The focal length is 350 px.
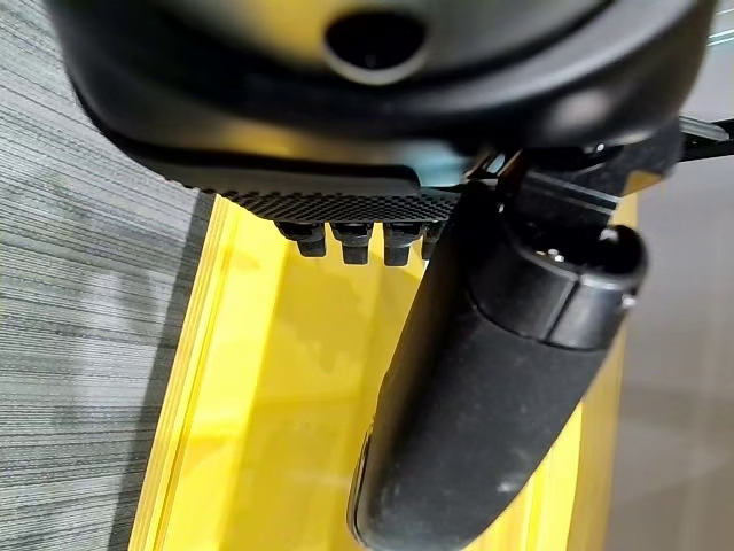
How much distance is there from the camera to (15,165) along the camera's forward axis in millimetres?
437

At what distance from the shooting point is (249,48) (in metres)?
0.044

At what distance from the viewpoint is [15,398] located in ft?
1.440

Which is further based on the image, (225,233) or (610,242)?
(225,233)

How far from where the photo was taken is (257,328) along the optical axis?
47.3 cm

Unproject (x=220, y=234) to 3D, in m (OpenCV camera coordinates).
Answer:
(-0.212, -0.070, 0.452)

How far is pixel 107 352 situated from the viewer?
1.665ft

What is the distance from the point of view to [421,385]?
0.076 metres

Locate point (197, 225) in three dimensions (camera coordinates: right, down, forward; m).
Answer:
(-0.314, -0.107, 0.588)

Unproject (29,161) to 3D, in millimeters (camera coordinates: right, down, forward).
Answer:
(-462, -166, 446)

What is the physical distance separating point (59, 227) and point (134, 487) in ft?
1.295

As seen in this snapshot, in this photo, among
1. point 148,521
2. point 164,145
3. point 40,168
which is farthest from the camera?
point 40,168

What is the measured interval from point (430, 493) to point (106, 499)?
64.7 cm

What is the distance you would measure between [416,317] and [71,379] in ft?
1.990

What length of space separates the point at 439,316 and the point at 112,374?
615 millimetres

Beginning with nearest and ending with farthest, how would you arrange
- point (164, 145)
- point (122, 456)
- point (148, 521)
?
point (164, 145) < point (148, 521) < point (122, 456)

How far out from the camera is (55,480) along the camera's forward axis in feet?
1.531

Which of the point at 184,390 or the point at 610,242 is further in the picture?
the point at 184,390

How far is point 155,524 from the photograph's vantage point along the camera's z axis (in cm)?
40.1

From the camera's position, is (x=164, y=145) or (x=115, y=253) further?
(x=115, y=253)

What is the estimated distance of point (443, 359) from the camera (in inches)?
2.81

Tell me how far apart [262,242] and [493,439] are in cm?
45.4

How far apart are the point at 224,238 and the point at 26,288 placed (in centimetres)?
26.5
